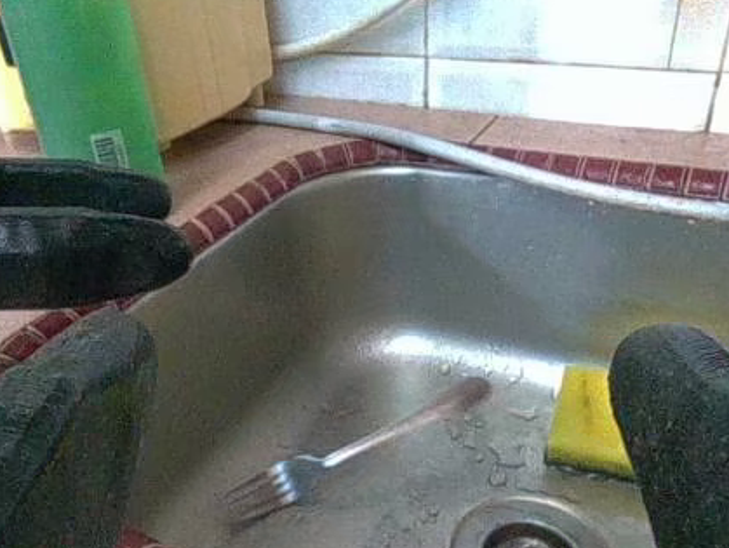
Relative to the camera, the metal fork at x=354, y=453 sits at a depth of 453 mm.
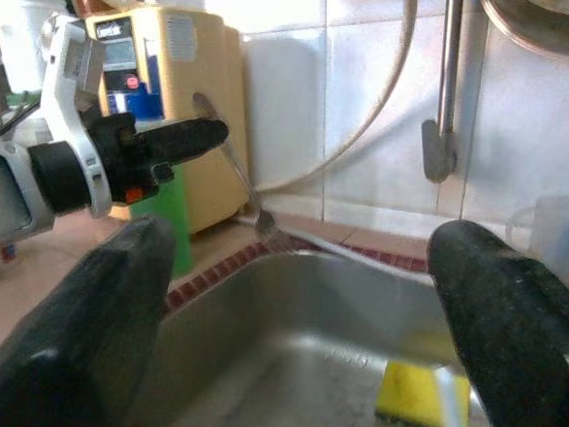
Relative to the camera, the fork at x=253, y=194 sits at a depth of 638 mm.
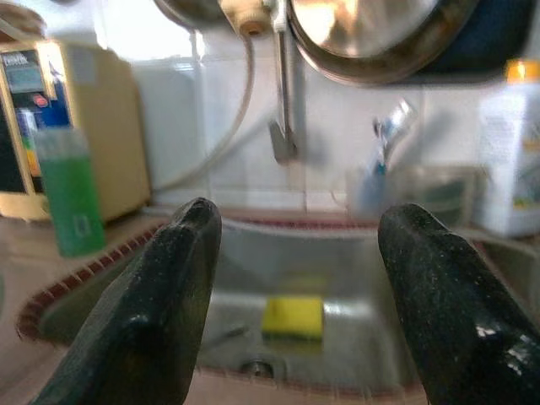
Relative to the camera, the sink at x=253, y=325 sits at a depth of 562 mm.
